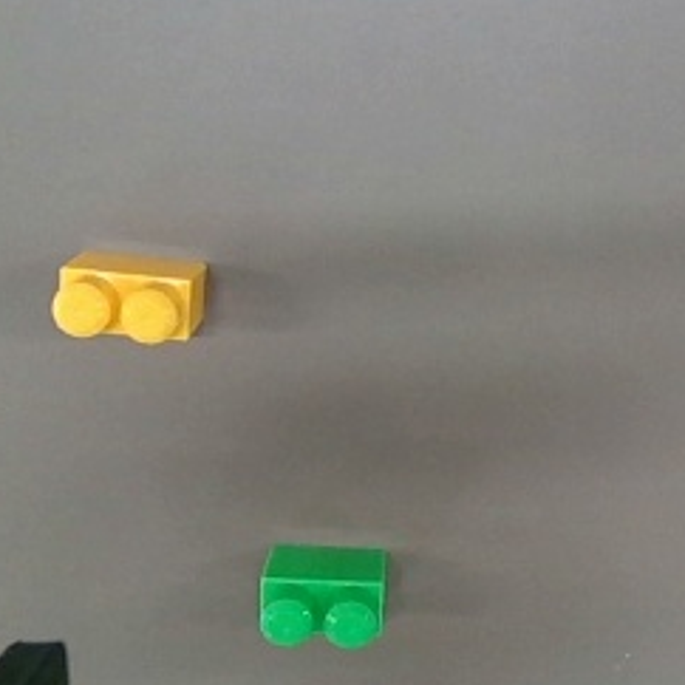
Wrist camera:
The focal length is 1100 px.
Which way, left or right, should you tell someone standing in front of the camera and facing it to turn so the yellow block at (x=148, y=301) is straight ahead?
right
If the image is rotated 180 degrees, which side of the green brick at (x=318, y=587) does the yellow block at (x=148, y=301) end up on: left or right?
right
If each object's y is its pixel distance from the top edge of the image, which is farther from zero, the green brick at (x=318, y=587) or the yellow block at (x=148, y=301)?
the green brick
